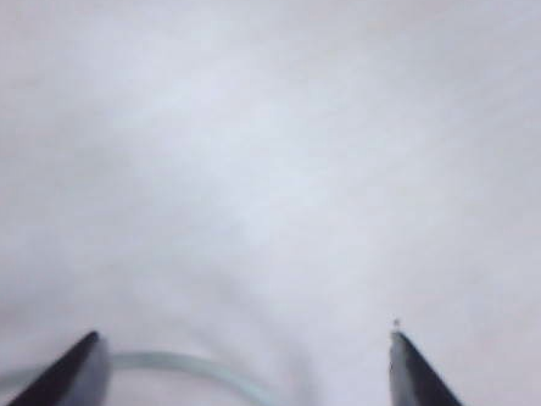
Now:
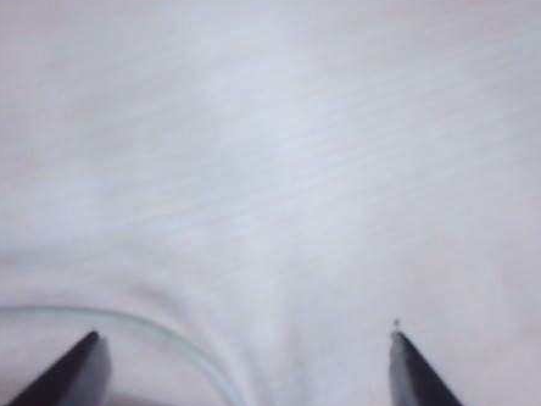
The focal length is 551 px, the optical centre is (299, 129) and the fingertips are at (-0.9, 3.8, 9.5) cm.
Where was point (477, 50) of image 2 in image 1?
[467, 13]
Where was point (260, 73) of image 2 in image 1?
[246, 68]
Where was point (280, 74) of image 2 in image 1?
[268, 67]
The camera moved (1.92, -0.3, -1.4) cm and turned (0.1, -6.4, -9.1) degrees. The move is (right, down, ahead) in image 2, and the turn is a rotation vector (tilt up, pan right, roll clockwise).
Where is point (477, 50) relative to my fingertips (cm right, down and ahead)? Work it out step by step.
In image 1: (467, 13)
Lens distortion: small
Corrected for the turn = (467, 13) rotated by (-0.1, 6.4, 9.1) degrees = (554, 43)
Shift in x = 554 - 477 = 77 px
Pixels from centre = 554 - 299 = 255 px
Depth = (focal length * move right - pixels from centre * move ahead) / shift = (551 * 1.92 - 255 * (-1.4)) / 77 = (1057.92 - (-357)) / 77 = 1414.92 / 77 = 18.4 cm
Right of the camera = (x - centre x) * depth / focal length = (477 - 299) * 18.4 / 551 = 5.9 cm
Down from the camera = (y - centre y) * depth / focal length = (50 - 129) * 18.4 / 551 = -2.6 cm
Offset = (right, down, depth) - fingertips = (5.9, -2.6, 18.4) - (-0.9, 3.8, 9.5) = (6.8, -6.4, 8.9) cm
Between the fingers? no
